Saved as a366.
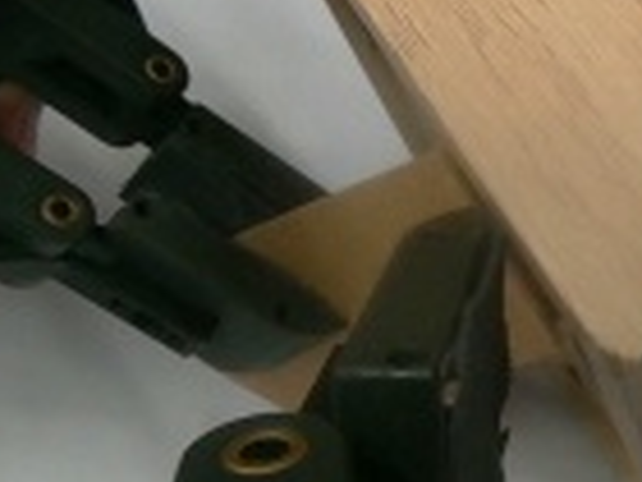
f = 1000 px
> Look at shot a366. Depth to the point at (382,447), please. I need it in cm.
Approx. 7.4 cm
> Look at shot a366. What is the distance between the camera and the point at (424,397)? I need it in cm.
Approx. 7.2 cm
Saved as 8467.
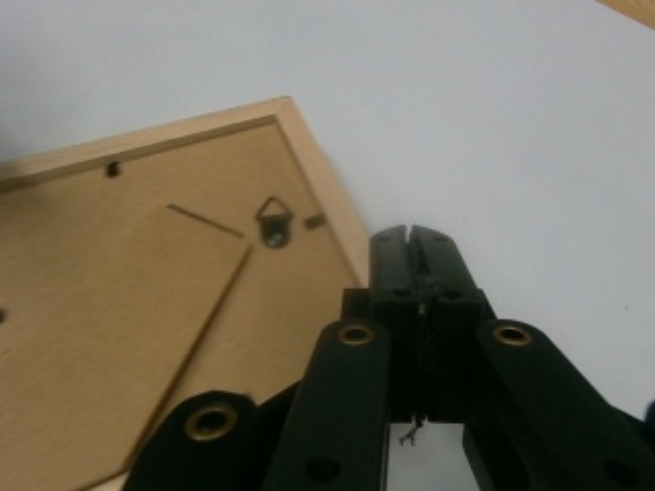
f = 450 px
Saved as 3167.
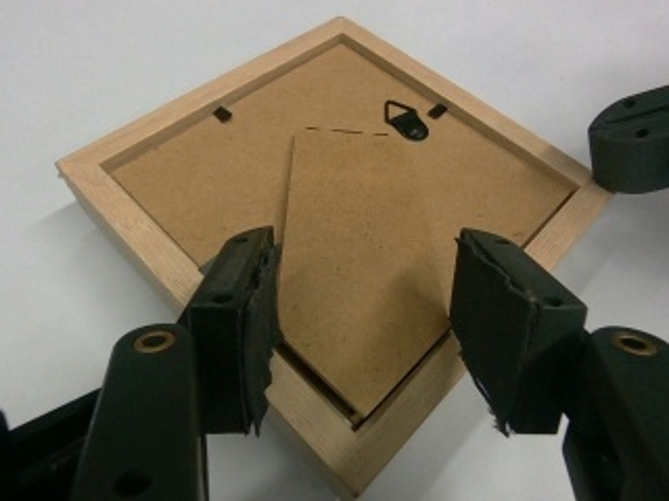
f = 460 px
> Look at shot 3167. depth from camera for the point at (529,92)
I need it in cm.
Approx. 21.3 cm
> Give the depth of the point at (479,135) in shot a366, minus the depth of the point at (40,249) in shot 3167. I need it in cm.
-5.9 cm
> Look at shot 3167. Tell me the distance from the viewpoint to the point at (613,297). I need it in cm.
Approx. 15.8 cm
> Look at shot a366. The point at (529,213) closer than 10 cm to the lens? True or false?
True
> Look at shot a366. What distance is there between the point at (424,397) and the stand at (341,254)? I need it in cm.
Approx. 9.5 cm
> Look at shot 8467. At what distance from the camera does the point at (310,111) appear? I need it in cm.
Approx. 21.6 cm
